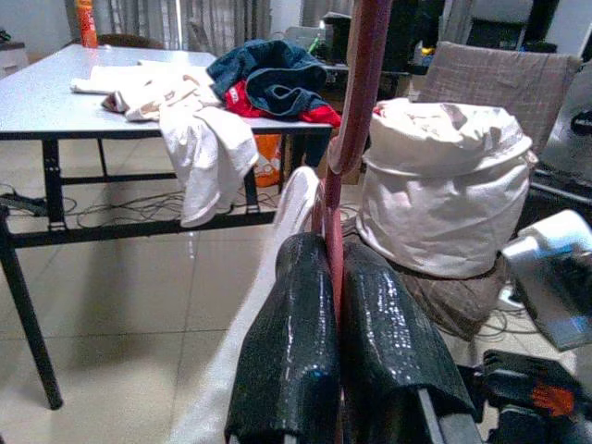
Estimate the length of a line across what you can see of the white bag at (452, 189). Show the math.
Physical span ~ 34.3 cm
Opposite edges: (364, 180), (523, 198)
Span in pixels = sqrt((523 - 364)**2 + (198 - 180)**2) = 160 px
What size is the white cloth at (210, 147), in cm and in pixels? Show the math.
Physical span ~ 19.5 cm
Opposite edges: (202, 109), (224, 209)
Span in pixels = sqrt((224 - 202)**2 + (209 - 109)**2) = 102 px
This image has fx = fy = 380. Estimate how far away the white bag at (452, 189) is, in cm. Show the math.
Distance = focal length * physical span / span in pixels = 380 * 34.3 / 160 = 81.5 cm
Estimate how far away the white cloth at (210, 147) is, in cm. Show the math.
Distance = focal length * physical span / span in pixels = 380 * 19.5 / 102 = 72.6 cm
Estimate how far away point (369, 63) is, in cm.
6.3
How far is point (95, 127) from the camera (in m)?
0.654
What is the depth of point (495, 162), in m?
0.745
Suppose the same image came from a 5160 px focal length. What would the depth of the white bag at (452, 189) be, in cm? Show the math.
Distance = focal length * physical span / span in pixels = 5160 * 34.3 / 160 = 1106.2 cm
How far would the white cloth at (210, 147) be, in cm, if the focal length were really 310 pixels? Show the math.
Distance = focal length * physical span / span in pixels = 310 * 19.5 / 102 = 59.3 cm
